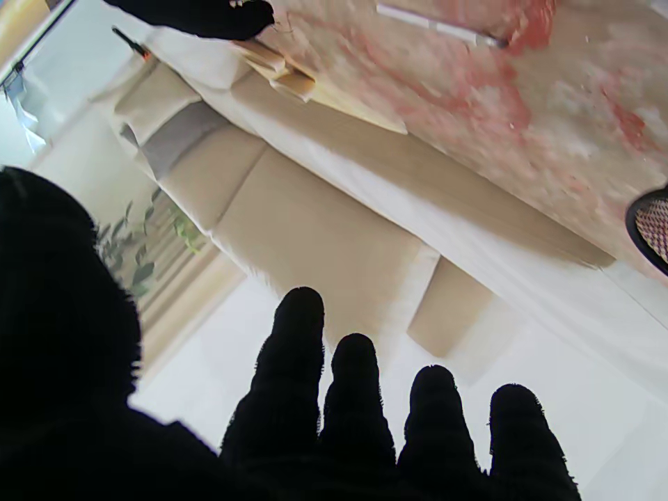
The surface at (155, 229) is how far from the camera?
About 78.5 centimeters.
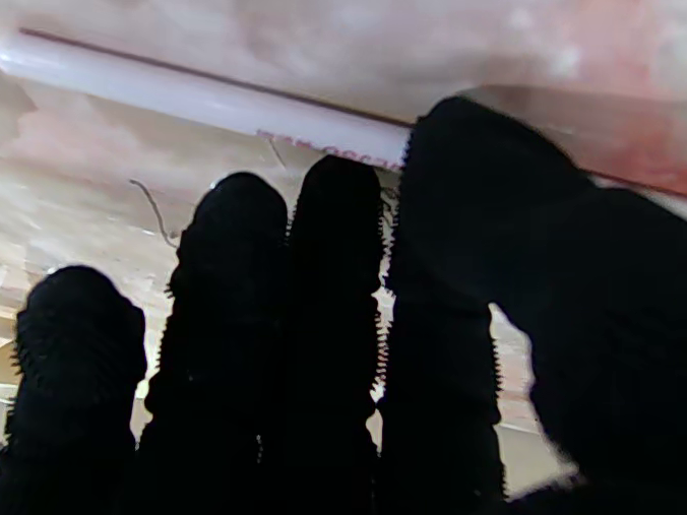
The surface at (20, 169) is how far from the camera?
About 15.5 centimeters.
